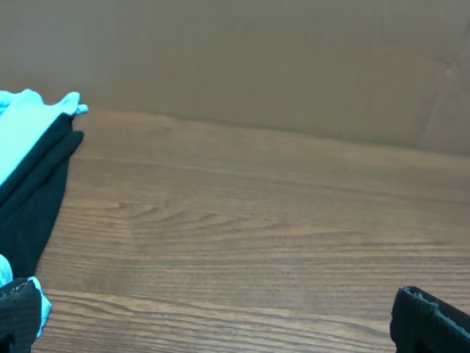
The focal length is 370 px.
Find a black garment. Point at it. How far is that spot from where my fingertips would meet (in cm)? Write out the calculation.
Where the fingertips would meet: pixel (215, 300), depth ≈ 9.5 cm
Black garment: pixel (29, 196), depth ≈ 36.7 cm
Ahead = object depth - fingertip depth = 36.7 - 9.5 = 27.2 cm
Right of the fingertips ≈ -18.9 cm
Down from the fingertips ≈ -0.7 cm
Straight-line distance = √(ahead² + right² + down²) = √(27.2² + (-18.9)² + (-0.7)²) = 33.1 cm
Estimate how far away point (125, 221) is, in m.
0.37
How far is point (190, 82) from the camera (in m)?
0.59
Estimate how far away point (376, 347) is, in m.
0.28
